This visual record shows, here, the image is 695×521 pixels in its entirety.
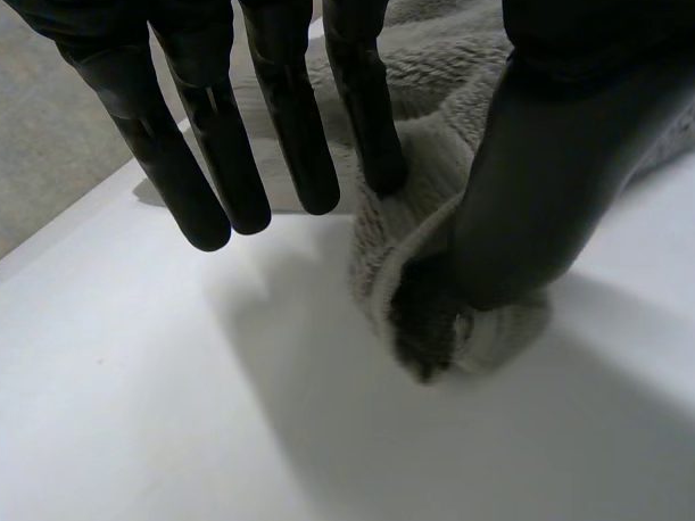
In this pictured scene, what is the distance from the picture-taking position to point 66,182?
0.56 m

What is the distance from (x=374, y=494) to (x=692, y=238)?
119 mm

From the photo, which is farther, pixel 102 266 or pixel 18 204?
pixel 18 204

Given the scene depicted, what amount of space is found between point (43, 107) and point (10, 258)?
183 millimetres

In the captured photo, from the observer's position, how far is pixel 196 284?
21.1cm

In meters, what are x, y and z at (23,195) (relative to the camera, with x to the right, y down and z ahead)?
(-0.397, -0.080, 0.544)

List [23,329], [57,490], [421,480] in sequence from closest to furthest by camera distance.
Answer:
[421,480] → [57,490] → [23,329]

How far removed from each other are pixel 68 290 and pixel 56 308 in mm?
17

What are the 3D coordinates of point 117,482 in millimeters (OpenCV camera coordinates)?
(-80, 77, 152)

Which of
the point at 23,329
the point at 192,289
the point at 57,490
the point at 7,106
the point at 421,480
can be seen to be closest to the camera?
the point at 421,480

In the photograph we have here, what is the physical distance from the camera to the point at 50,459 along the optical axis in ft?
0.57

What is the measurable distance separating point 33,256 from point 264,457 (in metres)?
0.47

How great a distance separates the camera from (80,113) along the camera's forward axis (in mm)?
542

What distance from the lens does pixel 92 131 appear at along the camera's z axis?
55.5 cm

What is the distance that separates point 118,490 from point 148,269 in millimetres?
123

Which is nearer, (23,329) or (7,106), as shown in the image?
(23,329)

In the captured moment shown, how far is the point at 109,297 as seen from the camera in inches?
9.67

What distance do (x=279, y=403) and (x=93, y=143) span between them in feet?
1.78

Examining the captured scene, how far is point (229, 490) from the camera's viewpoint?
133mm

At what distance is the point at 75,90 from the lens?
1.745 ft

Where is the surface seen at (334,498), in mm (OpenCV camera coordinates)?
(-3, 64, 118)

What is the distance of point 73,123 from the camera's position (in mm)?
543
